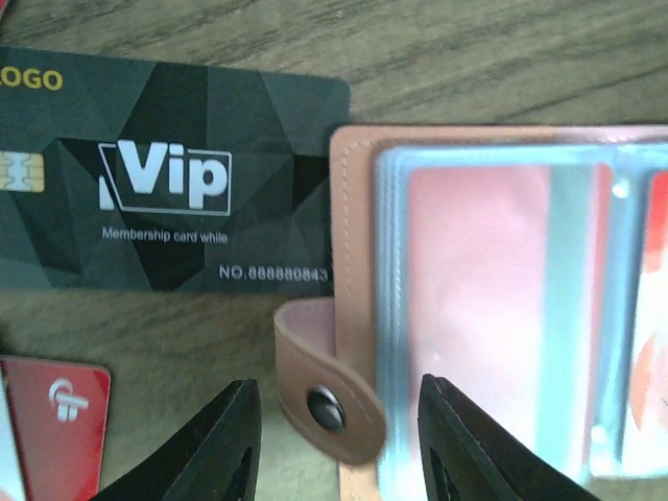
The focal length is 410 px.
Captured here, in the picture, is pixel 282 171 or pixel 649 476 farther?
pixel 649 476

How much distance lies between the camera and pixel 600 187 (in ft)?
0.335

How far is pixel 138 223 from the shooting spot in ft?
0.319

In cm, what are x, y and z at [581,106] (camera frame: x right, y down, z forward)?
(6.5, -3.9, 10.8)

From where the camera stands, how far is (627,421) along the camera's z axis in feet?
0.379

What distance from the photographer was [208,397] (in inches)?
4.23

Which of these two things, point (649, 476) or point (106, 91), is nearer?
point (106, 91)

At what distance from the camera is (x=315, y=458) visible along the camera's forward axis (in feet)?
0.377

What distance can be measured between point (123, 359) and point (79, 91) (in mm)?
65

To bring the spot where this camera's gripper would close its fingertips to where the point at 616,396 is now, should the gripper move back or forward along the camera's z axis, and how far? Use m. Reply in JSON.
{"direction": "forward", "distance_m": 0.019}

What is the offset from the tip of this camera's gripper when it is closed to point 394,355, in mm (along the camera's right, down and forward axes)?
(13, -9, 8)

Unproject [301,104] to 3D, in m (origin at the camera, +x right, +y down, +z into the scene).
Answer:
(-0.009, -0.036, 0.098)

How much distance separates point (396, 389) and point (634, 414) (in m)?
0.071

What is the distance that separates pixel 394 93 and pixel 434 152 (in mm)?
19

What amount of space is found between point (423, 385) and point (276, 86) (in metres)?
0.078

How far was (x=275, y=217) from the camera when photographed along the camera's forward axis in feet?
0.333

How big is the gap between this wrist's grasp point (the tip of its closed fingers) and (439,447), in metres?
0.025

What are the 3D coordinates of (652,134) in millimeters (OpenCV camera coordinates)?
(85, -33, 109)

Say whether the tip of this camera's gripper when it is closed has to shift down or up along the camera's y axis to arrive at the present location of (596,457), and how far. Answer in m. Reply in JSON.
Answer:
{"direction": "down", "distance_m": 0.026}

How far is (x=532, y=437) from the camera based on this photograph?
0.111m

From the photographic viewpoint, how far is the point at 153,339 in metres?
0.103

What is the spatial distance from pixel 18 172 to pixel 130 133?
0.027 metres

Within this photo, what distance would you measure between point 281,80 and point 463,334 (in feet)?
0.251

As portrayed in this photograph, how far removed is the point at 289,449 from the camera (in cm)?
11.3

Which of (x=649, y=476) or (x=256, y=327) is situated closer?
(x=256, y=327)
